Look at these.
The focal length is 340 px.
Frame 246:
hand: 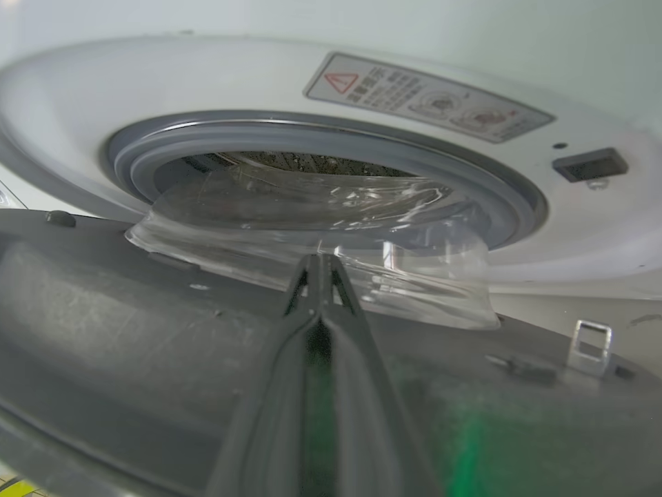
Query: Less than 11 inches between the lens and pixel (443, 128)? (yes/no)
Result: Yes.
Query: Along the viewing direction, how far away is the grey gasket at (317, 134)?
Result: 6.8 inches.
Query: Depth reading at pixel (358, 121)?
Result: 6.2 inches.
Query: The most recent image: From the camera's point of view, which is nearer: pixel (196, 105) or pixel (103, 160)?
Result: Pixel (196, 105).
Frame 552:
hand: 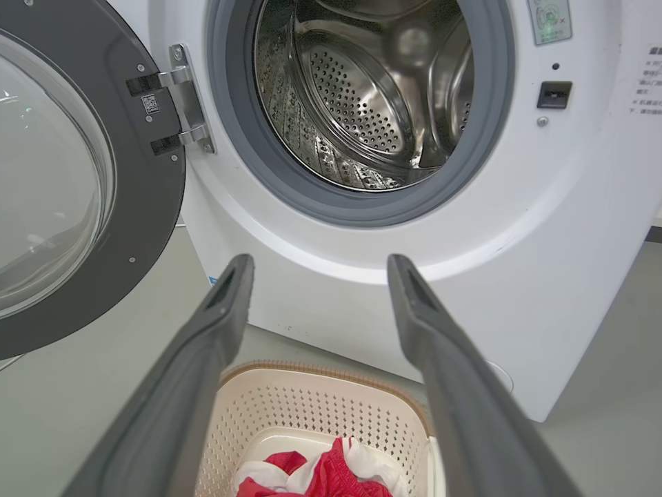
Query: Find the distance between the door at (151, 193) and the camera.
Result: 17.6 inches.
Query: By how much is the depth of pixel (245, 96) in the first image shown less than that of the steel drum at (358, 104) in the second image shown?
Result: 24.0 inches.
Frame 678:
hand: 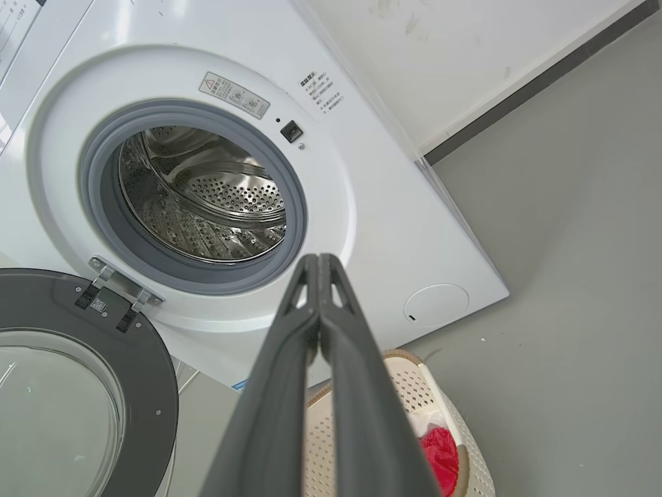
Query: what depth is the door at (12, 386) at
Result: 17.6 inches.
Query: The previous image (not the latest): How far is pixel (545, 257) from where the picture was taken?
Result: 14.3 inches.
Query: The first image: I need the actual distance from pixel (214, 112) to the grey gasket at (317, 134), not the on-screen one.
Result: 2.0 inches.
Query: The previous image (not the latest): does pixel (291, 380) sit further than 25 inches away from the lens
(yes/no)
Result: No.
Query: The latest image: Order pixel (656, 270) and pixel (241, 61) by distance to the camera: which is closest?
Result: Pixel (241, 61).
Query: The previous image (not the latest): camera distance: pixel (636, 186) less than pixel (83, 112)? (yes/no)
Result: Yes.
